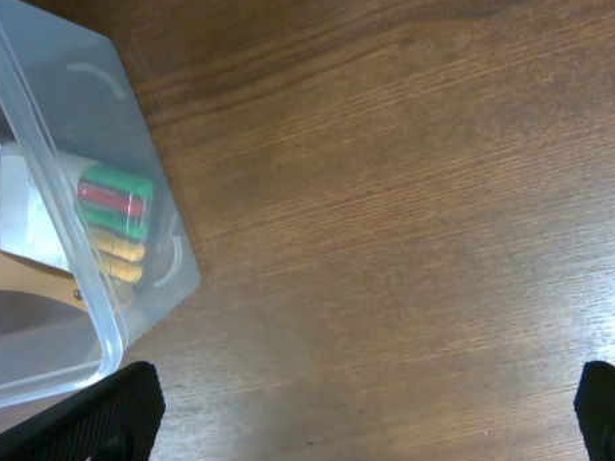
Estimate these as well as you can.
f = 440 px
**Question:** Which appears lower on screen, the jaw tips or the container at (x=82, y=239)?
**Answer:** the jaw tips

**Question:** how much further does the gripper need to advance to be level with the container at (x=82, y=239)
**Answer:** 0.089 metres

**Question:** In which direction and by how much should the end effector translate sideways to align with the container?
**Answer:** 0.118 metres left

